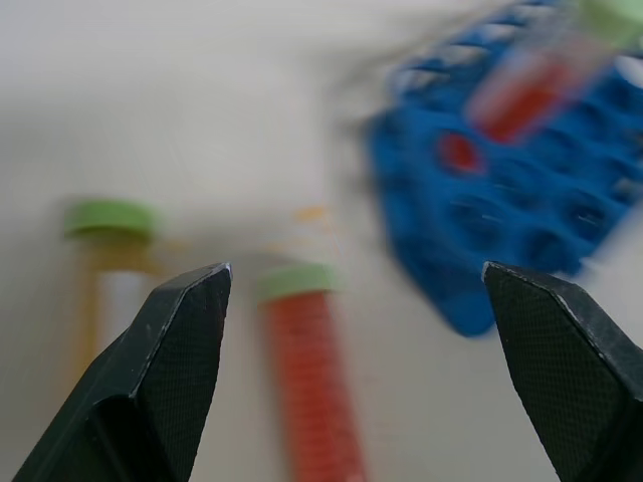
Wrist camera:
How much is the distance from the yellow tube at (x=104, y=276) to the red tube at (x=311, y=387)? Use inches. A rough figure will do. 4 in.
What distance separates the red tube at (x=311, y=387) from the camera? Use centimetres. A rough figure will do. 16 cm.
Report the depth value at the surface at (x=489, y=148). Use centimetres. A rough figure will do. 20 cm.
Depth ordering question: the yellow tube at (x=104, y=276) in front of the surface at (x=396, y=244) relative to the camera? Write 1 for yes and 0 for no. 1
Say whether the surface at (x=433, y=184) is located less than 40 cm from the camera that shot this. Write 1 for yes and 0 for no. 1
